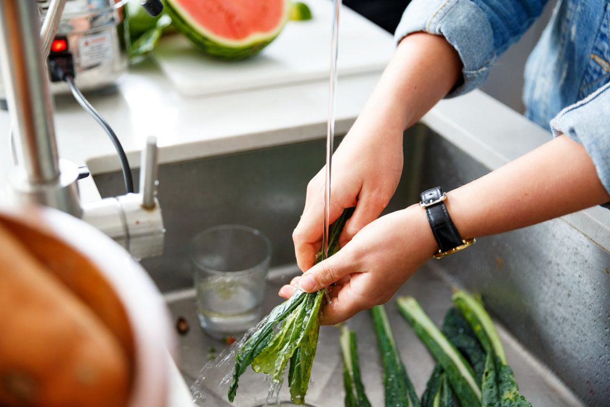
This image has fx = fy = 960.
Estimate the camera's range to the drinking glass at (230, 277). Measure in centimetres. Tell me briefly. Its depth is about 89.1 centimetres.
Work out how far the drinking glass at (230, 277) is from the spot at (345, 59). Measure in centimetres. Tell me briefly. Roughly 31.4 centimetres in a straight line.
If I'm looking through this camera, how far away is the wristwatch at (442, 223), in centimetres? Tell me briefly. It's 71.3 centimetres away.
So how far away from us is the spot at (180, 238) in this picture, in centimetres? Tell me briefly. It's about 94.3 centimetres away.
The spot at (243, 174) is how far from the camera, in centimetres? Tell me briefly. The spot at (243, 174) sits about 94.7 centimetres away.
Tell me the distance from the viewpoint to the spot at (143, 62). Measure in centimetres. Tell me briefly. The spot at (143, 62) sits about 107.8 centimetres away.
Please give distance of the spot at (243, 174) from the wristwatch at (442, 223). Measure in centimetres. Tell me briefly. Around 28.8 centimetres.
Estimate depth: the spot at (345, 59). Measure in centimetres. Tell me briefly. Looks like 107.3 centimetres.
